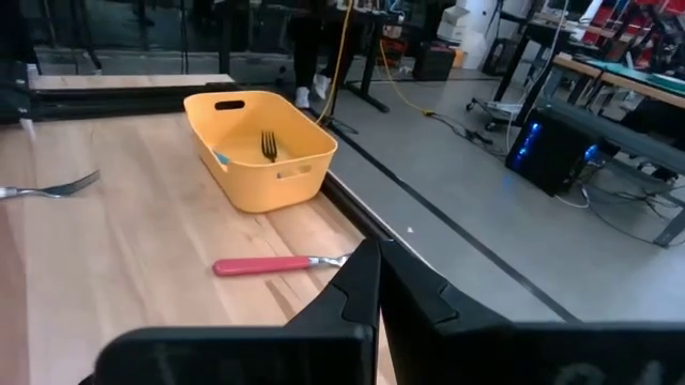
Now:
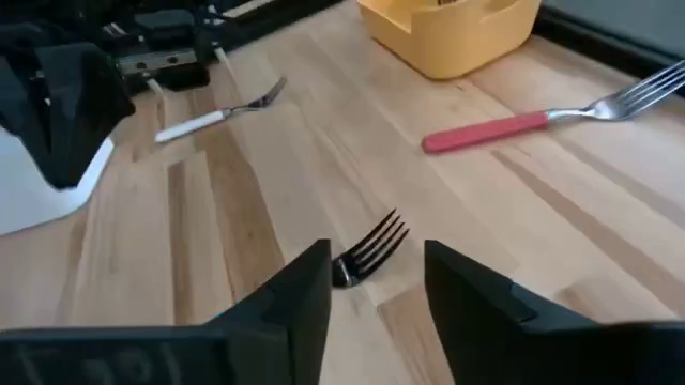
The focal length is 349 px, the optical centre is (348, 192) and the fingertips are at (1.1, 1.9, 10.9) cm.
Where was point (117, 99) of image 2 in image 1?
out of view
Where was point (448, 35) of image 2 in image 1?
[255, 183]
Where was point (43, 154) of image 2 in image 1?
out of view
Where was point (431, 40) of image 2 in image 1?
[242, 182]
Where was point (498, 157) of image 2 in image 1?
[270, 288]
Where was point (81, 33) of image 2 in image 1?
out of view
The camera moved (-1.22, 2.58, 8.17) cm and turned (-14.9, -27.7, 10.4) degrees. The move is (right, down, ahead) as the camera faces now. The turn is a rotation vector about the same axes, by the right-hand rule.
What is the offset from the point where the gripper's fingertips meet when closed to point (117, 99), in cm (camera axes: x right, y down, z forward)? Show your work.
Match in image 1: out of view, so can't triangulate
Depth by eye ~ 22.5 cm
Right of the camera ~ -15.2 cm
Down from the camera ~ -6.1 cm
From the fingertips = (right, down, depth) - fingertips = (-15.2, -6.1, 22.5) - (1.1, 1.9, 10.9) = (-16.3, -8.0, 11.6) cm
Between the fingers? no
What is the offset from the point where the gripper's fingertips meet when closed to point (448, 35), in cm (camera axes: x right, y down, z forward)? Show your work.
Match in image 1: (255, 183)
Lens distortion: small
With the camera's turn undone = (255, 183) rotated by (14.9, 27.7, -10.4) degrees = (418, 91)
Shift in y = 91 - 35 = 56 px
Pixels from centre = 91 - 192 = -101 px
Depth = (focal length * move down - pixels from centre * move ahead) / shift = (349 * 2.58 - (-101) * 8.17) / 56 = (900.42 - (-825.17)) / 56 = 1725.59 / 56 = 30.8 cm
Right of the camera = (x - centre x) * depth / focal length = (448 - 348) * 30.8 / 349 = 8.8 cm
Down from the camera = (y - centre y) * depth / focal length = (35 - 192) * 30.8 / 349 = -13.9 cm
From the fingertips = (right, down, depth) - fingertips = (8.8, -13.9, 30.8) - (1.1, 1.9, 10.9) = (7.7, -15.8, 19.9) cm
Between the fingers? no
